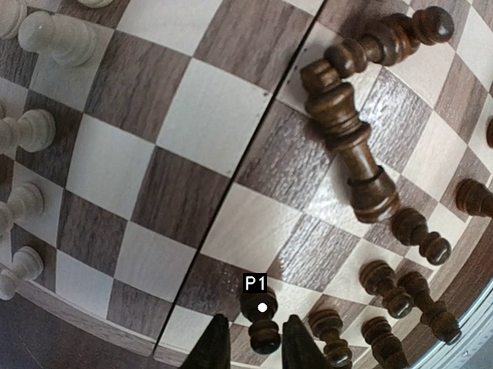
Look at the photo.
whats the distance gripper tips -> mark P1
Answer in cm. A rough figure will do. 1
